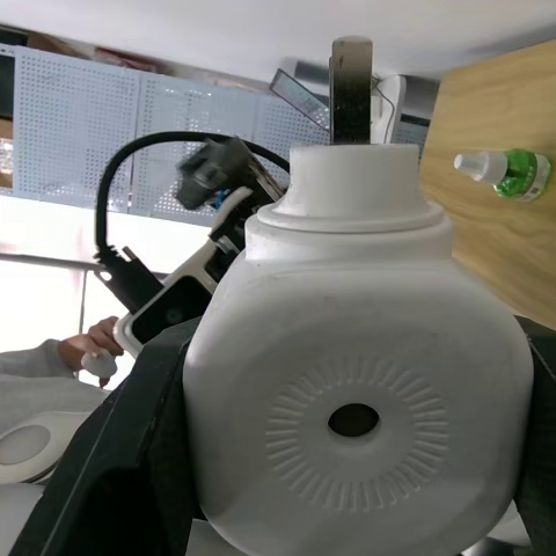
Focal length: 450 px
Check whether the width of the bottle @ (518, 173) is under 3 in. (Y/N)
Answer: Y
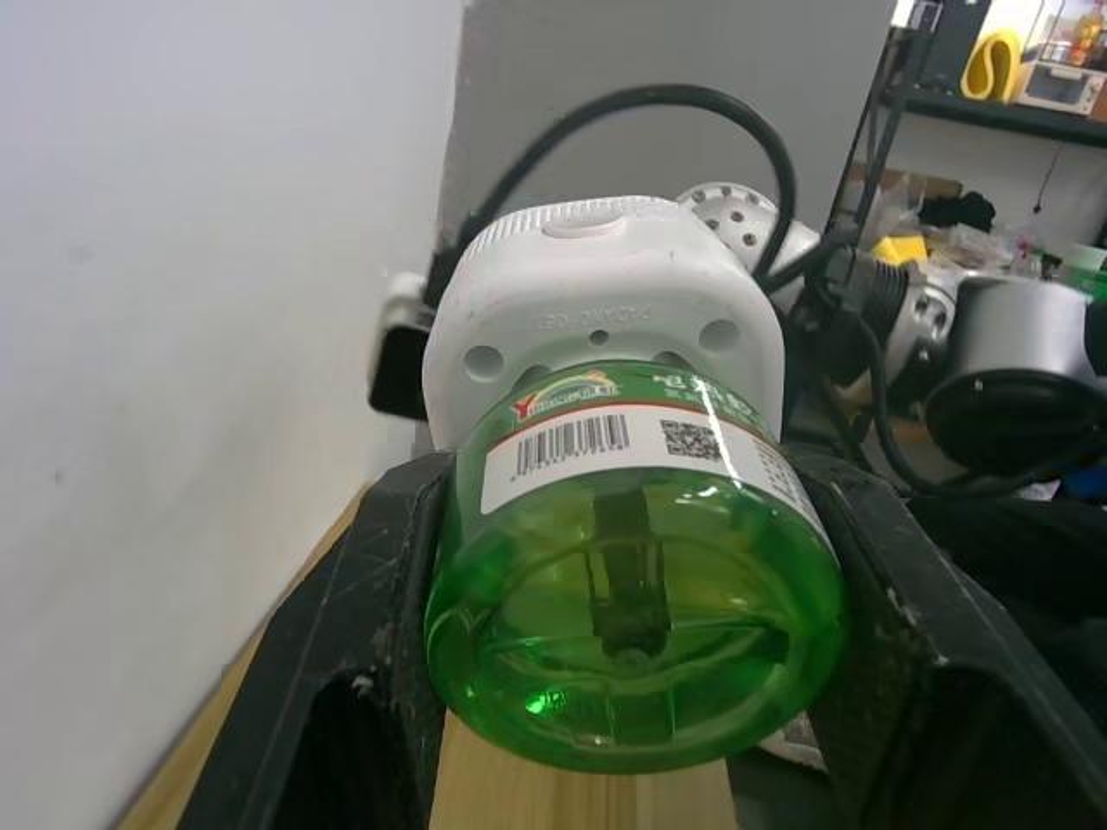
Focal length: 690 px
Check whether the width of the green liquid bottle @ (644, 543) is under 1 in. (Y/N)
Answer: N
